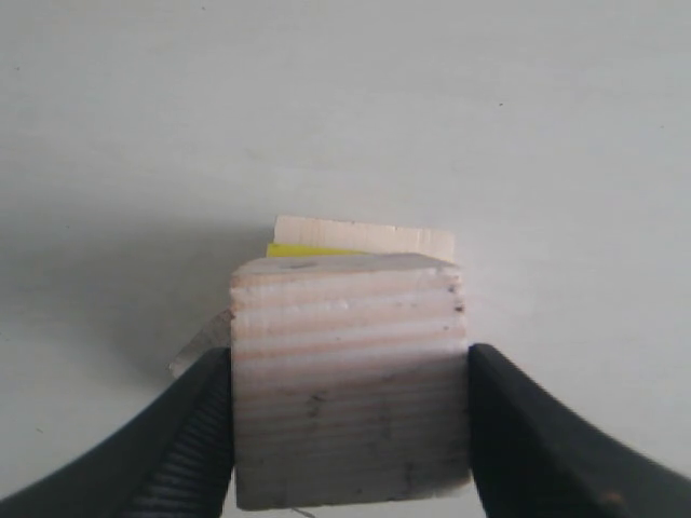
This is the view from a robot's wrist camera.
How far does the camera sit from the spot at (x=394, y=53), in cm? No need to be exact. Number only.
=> 32
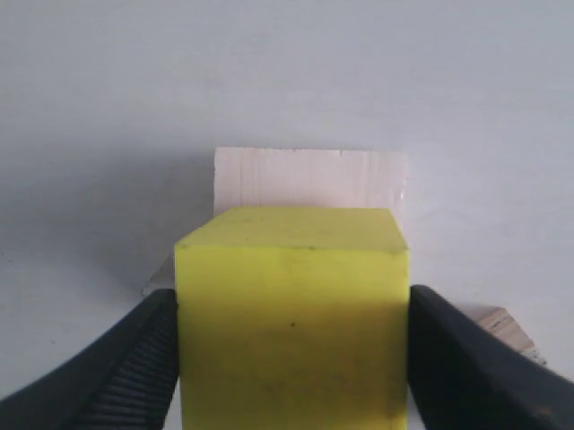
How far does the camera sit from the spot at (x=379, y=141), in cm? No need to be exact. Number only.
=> 26
